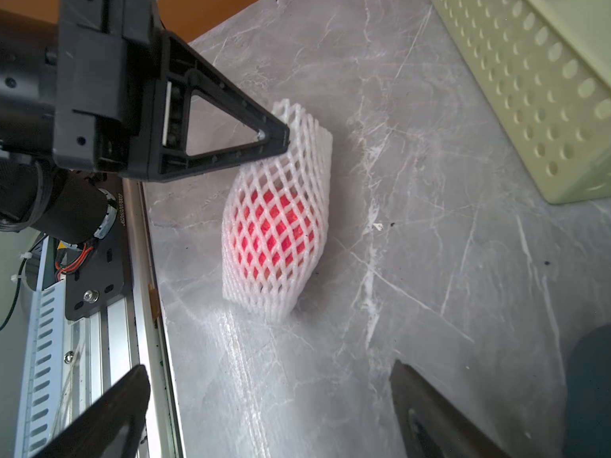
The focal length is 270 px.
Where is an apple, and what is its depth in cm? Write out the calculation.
Pixel: (273, 226)
Edge pixels: (243, 305), (316, 120)
Size in pixels = √((316 − 243)² + (305 − 120)²) = 199 px
Physical size ≈ 13.1 cm
Distance = focal length × physical size / size in pixels = 270 × 13.1 / 199 = 17.8 cm
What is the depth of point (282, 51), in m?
0.35
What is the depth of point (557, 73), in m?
0.15
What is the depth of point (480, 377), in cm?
15.9
